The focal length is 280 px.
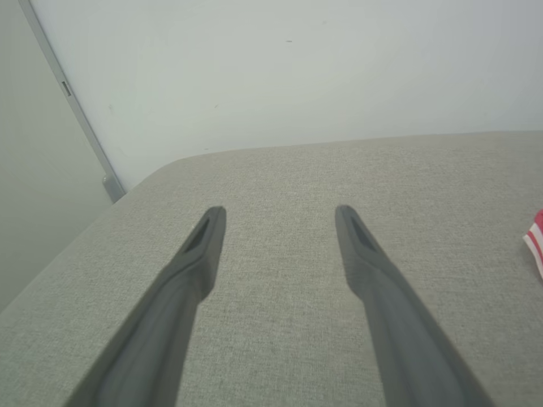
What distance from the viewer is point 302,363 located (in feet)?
0.616

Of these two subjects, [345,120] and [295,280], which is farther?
[345,120]

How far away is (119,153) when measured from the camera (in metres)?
0.868

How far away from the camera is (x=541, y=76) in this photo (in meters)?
0.498

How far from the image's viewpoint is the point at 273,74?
2.056 feet

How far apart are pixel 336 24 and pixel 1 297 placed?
0.925 meters

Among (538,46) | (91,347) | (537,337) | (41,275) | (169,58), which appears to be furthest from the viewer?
(169,58)

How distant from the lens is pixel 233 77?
65.2cm

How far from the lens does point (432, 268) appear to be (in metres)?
0.218

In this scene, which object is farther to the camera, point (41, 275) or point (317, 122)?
point (317, 122)

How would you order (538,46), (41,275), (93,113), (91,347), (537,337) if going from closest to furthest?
(537,337) < (91,347) < (41,275) < (538,46) < (93,113)

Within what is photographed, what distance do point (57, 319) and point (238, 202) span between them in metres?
0.215

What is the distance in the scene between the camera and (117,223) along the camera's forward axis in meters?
0.396

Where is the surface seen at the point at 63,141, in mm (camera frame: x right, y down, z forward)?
(-555, -167, 753)

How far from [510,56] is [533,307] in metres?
0.569

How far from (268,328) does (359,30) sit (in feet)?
1.909

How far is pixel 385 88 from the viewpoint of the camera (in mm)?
585

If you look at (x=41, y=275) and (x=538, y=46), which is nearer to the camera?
(x=41, y=275)

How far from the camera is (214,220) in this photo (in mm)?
95

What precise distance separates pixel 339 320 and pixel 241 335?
0.074m

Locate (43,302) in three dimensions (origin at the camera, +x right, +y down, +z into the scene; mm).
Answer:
(-237, 103, 295)

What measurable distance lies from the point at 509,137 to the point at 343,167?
25.7 cm

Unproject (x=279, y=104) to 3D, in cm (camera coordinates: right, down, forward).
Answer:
(1.8, -24.0, 66.2)
